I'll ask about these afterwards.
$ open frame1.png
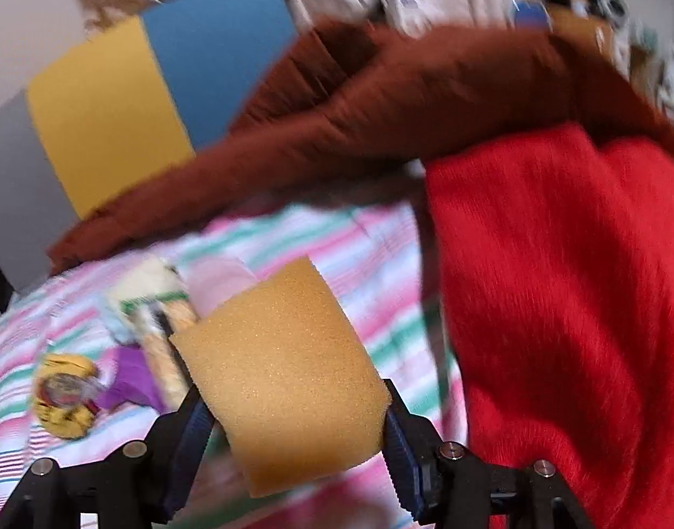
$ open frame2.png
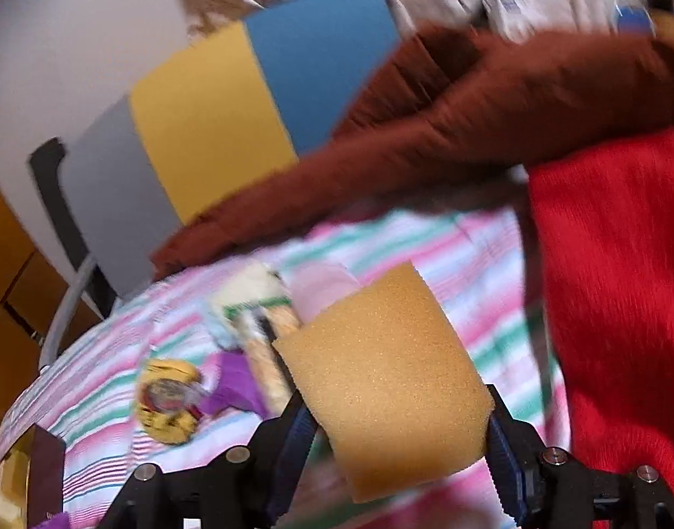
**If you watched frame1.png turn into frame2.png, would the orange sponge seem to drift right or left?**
Right.

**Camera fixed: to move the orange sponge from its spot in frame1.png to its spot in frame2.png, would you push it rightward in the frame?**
Yes.

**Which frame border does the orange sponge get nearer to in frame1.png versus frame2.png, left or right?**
Left.

